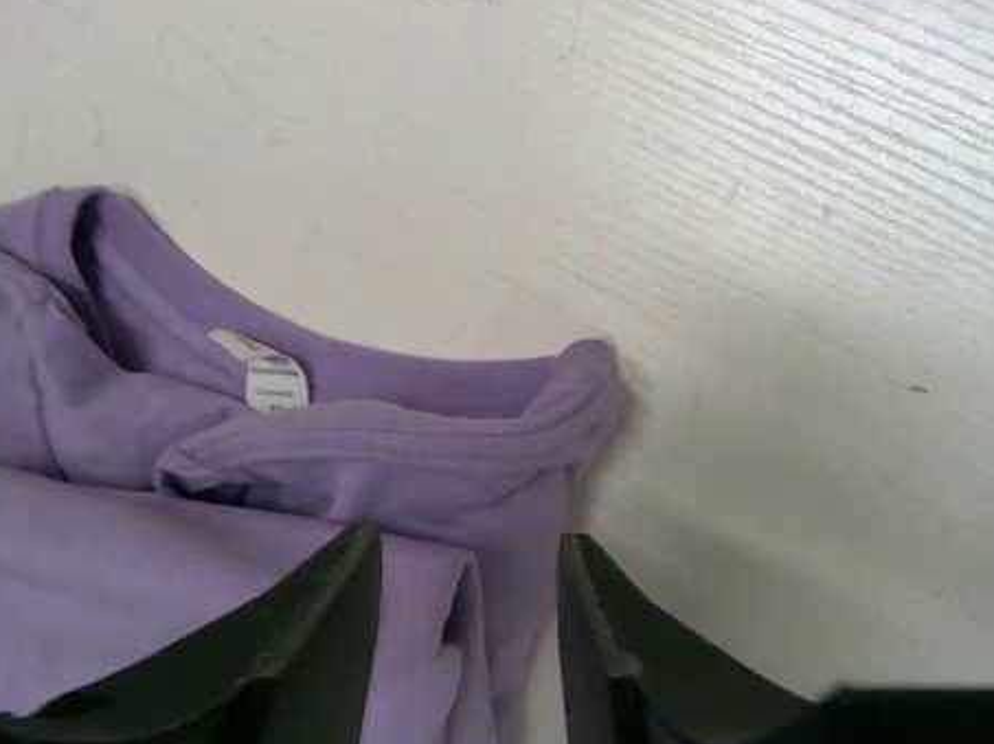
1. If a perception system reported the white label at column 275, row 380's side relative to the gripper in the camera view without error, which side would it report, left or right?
left
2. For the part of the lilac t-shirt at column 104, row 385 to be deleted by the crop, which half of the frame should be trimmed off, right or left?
left
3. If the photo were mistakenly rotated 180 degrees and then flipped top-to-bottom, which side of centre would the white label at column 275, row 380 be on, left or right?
right
